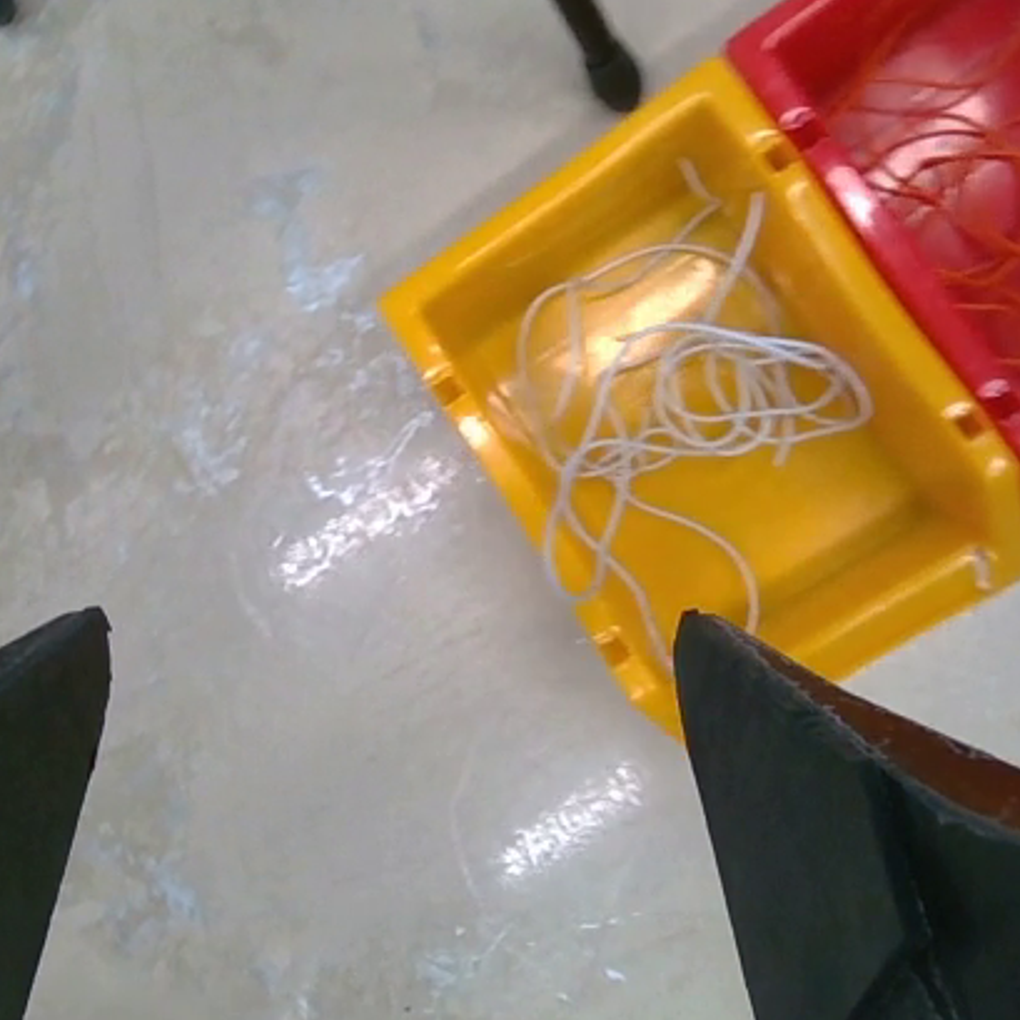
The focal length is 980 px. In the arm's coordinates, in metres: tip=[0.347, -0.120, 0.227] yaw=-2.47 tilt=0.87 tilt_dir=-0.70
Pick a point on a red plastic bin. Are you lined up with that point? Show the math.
Red plastic bin: pixel (1001, 13)
Where the gripper would land if lowered straight down: (543, 535)
Offset right in the image ~ 0.151 m
Offset up in the image ~ 0.174 m
Image right, in the arm's axes = (cos(yaw), sin(yaw)) = (cos(-2.47), sin(-2.47)) = (-0.783, -0.622)
Image up, in the arm's axes = (-sin(yaw), cos(yaw)) = (0.622, -0.783)
Move = offset right * image right + offset up * image up = 0.151 * (-0.783, -0.622) + 0.174 * (0.622, -0.783) = (-0.010, -0.230) m
Goal = tip + move = (0.347, -0.120) + (-0.010, -0.230) = (0.337, -0.350) m
Length of the move = sqrt((-0.010)**2 + (-0.230)**2) = 0.230 m
Lined up (within 0.02 m)? 0.230 >= 0.02, so no
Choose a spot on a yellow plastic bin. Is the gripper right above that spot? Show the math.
Yellow plastic bin: pixel (889, 524)
Where the gripper would land if lowered straight down: (543, 535)
Offset right in the image ~ 0.119 m
Offset up in the image ~ 0.005 m
Image right, in the arm's axes = (cos(yaw), sin(yaw)) = (cos(-2.47), sin(-2.47)) = (-0.783, -0.622)
Image up, in the arm's axes = (-sin(yaw), cos(yaw)) = (0.622, -0.783)
Move = offset right * image right + offset up * image up = 0.119 * (-0.783, -0.622) + 0.005 * (0.622, -0.783) = (-0.090, -0.078) m
Goal = tip + move = (0.347, -0.120) + (-0.090, -0.078) = (0.257, -0.198) m
Length of the move = sqrt((-0.090)**2 + (-0.078)**2) = 0.119 m
Lined up (within 0.02 m)? 0.119 >= 0.02, so no
